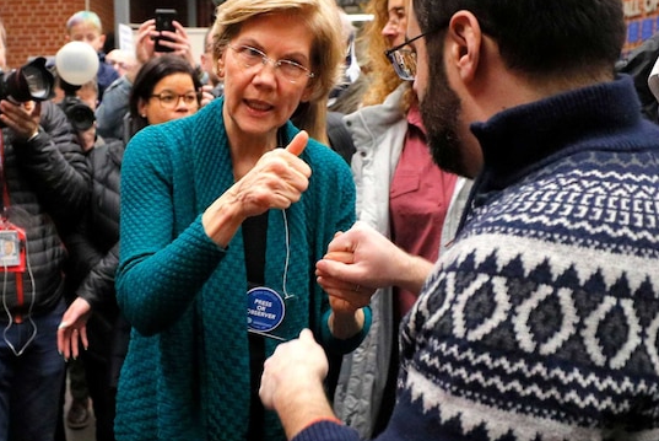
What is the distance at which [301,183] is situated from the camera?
148cm

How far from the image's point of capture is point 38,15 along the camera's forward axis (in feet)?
34.0

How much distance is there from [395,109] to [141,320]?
1125 millimetres

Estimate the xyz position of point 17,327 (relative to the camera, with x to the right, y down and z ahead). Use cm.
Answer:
(-101, 35, 266)

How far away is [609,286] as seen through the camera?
746mm

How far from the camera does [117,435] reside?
169 centimetres

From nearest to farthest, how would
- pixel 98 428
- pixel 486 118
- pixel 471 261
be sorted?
pixel 471 261, pixel 486 118, pixel 98 428

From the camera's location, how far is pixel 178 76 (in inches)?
123

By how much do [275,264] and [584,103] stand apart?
3.13 feet

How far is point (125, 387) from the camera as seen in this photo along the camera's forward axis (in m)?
1.70

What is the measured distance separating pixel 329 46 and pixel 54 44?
9.51 m

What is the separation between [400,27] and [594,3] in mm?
1638

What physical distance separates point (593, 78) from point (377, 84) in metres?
1.63

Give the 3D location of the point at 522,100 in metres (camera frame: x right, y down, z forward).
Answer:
(0.23, -0.14, 0.91)

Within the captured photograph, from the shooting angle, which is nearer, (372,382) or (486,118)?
(486,118)

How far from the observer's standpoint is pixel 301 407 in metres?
1.02

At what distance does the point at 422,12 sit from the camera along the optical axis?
1007 mm

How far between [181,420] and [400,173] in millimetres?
1003

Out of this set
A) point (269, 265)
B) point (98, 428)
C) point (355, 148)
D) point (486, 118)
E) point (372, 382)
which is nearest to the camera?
point (486, 118)

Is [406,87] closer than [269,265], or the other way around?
[269,265]

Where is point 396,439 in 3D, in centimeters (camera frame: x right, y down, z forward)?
(7, 23, 82)

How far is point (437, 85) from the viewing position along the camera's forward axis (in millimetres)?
1000

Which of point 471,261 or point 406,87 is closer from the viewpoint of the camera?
point 471,261
